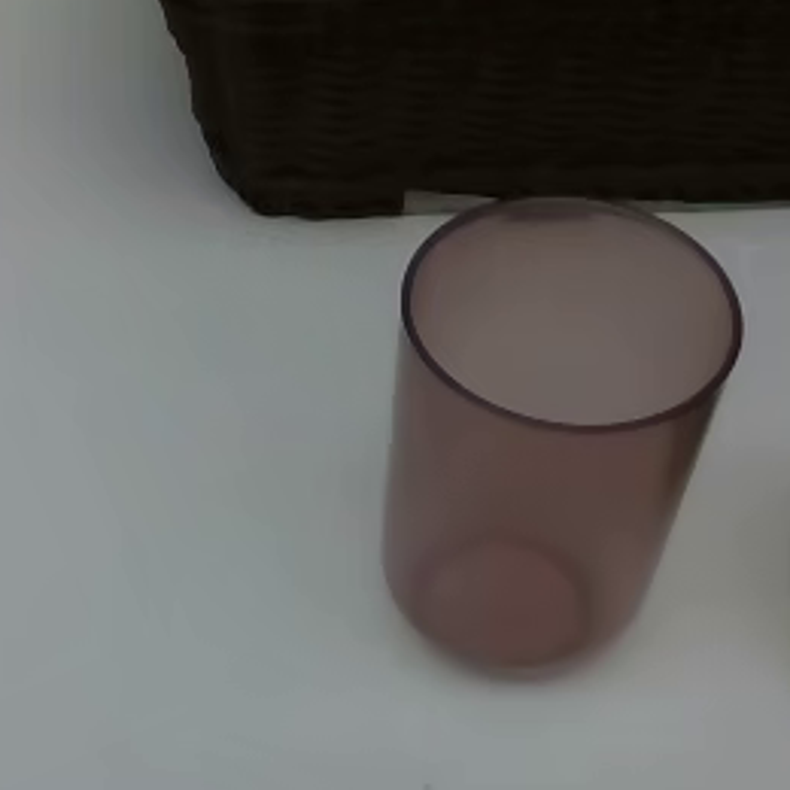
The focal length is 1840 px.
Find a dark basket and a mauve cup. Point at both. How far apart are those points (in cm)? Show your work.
Dark basket: at (618, 28), depth ≈ 46.8 cm
Mauve cup: at (572, 332), depth ≈ 39.5 cm
Offset in the image plane ≈ 9.0 cm
Depth offset = 46.8 - 39.5 = 7.3 cm
Distance = √(offset in the image plane² + depth offset²) = √(9.0² + 7.3²) = 11.6 cm
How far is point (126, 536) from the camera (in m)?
0.464
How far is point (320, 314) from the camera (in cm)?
51.4
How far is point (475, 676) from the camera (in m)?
0.440
